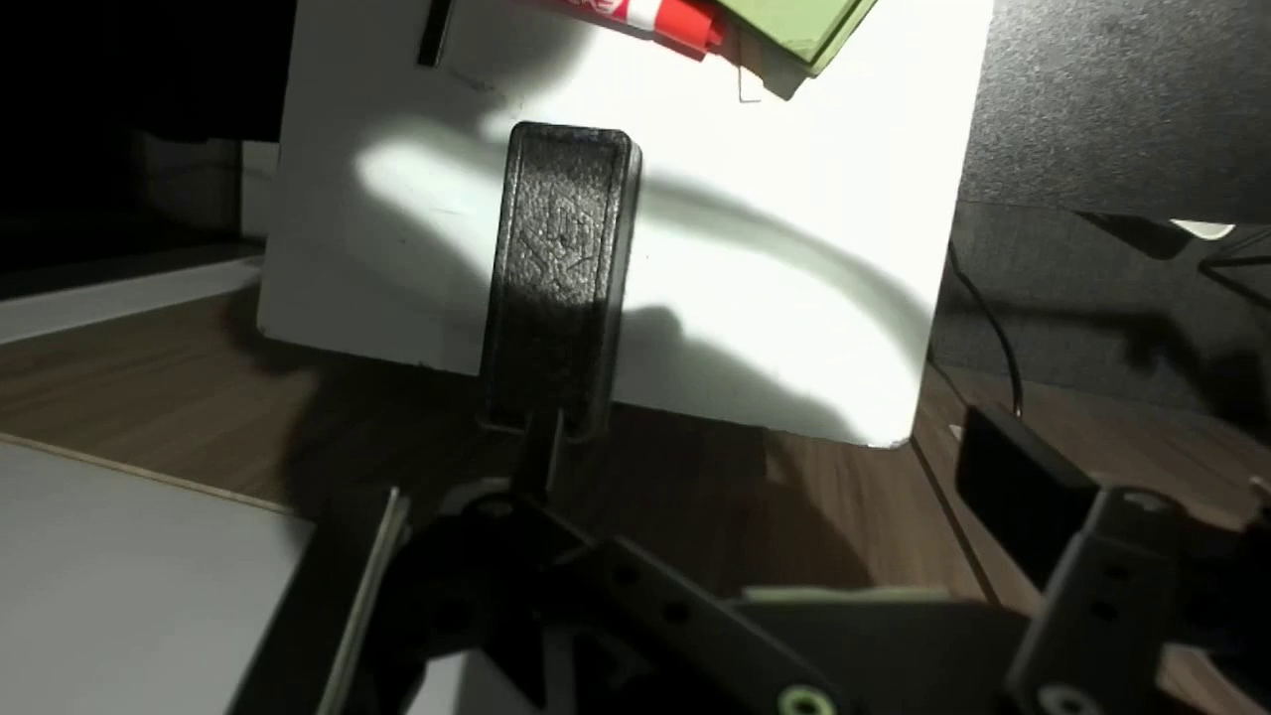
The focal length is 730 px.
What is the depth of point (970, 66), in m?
0.282
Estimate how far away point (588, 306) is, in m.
0.300
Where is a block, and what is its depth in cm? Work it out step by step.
Pixel: (562, 269)
Opposite edges: (493, 272), (623, 289)
Size in pixels = √((623 - 493)² + (289 - 272)²) = 131 px
True size ≈ 5.5 cm
Depth = focal length × true size / size in pixels = 730 × 5.5 / 131 = 30.6 cm
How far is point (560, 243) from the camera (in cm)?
30.1
